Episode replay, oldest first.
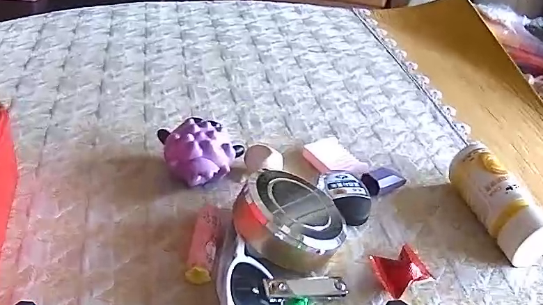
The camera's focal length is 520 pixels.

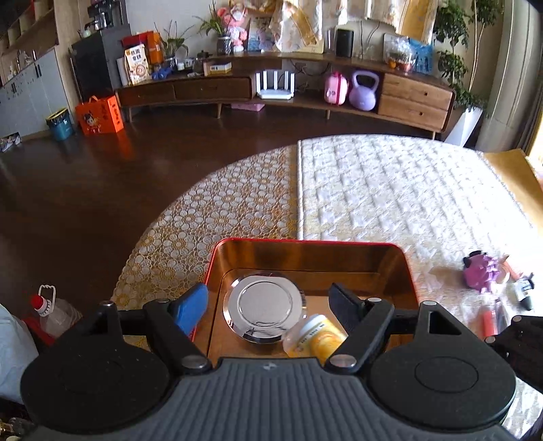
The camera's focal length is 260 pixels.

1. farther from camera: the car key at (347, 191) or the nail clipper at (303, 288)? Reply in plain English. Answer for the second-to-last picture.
I think the car key.
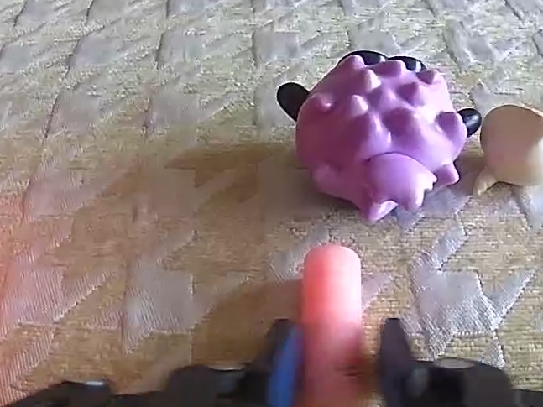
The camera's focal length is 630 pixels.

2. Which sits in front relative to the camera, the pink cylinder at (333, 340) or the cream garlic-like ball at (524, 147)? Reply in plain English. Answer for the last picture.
Closer: the pink cylinder
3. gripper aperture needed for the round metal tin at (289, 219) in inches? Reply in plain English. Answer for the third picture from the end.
roughly 2.8 inches
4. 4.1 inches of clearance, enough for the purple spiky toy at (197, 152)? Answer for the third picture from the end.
yes
